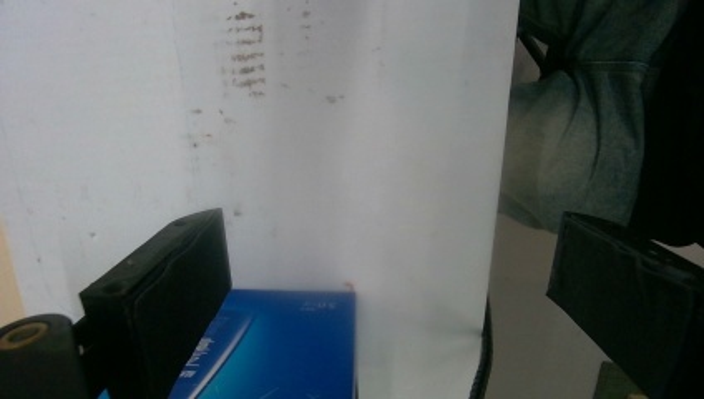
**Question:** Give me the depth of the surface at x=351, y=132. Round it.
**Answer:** 34 centimetres from the camera.

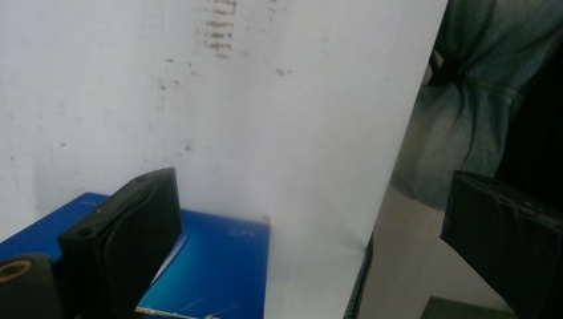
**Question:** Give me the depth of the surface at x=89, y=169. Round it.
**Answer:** 36 centimetres from the camera.

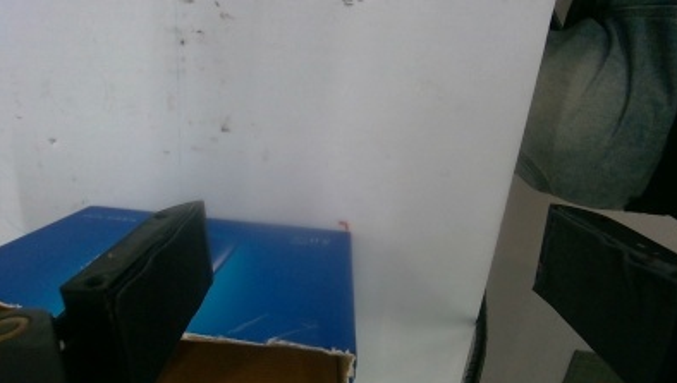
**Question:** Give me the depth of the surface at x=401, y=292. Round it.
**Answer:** 37 centimetres from the camera.

